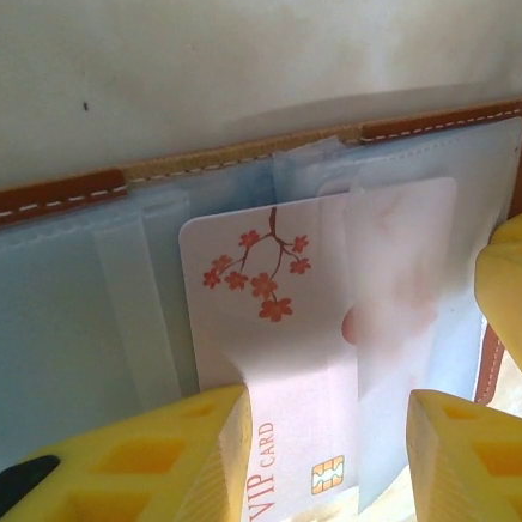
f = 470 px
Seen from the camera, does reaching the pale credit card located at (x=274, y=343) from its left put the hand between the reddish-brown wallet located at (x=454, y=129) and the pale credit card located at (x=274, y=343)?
No

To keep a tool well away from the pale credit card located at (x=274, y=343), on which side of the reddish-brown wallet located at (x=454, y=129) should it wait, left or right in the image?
Right

